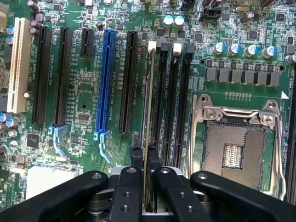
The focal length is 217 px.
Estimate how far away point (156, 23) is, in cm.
19.3
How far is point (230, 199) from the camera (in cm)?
8.7
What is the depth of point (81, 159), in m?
0.201
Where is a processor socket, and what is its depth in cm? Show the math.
Position in the image: (236, 146)
Edges: (188, 142), (282, 149)
Size in pixels = sqrt((282 - 188)**2 + (149 - 142)**2) = 94 px
True size ~ 7.6 cm
Distance = focal length * true size / size in pixels = 217 * 7.6 / 94 = 17.5 cm
